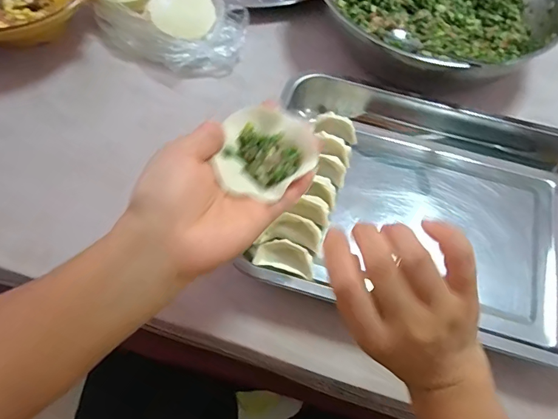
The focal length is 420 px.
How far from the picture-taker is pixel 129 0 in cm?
55.8

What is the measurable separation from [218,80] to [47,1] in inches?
9.17

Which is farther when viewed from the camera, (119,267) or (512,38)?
(512,38)

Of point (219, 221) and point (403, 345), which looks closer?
point (403, 345)

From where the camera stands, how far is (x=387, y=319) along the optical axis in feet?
0.732

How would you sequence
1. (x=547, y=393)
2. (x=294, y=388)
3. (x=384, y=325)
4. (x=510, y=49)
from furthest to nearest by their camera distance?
(x=510, y=49) → (x=294, y=388) → (x=547, y=393) → (x=384, y=325)

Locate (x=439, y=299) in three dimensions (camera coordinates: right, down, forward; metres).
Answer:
(0.085, 0.048, 0.217)

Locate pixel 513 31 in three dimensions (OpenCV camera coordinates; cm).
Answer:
(29.6, -22.1, 54.3)

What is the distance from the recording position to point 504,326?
400mm

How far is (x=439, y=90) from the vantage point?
57.2 cm

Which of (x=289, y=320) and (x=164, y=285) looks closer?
(x=164, y=285)

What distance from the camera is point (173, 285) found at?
25.8cm

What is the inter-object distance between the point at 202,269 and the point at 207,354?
23.1cm

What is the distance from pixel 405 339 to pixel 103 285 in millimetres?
176

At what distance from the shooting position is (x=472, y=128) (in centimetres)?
50.8

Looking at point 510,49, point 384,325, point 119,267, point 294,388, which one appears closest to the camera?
point 384,325

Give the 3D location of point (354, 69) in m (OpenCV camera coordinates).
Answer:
(0.104, -0.186, 0.585)

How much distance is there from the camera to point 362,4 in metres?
0.565

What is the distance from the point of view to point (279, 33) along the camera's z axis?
58.2 cm

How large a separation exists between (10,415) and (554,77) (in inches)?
28.36

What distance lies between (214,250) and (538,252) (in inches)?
13.75

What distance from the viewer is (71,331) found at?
0.819 feet

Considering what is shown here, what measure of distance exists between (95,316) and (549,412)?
38.2cm
